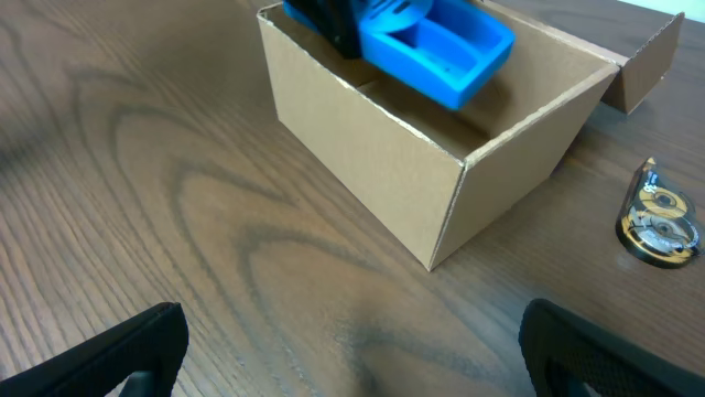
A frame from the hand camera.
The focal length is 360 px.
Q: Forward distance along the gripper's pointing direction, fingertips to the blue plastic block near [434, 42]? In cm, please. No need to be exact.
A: roughly 14 cm
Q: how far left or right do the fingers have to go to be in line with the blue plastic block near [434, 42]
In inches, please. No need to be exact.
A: right 2 in
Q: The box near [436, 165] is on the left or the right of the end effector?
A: right
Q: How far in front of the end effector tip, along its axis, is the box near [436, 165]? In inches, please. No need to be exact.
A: roughly 4 in
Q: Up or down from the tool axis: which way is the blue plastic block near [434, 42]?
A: up
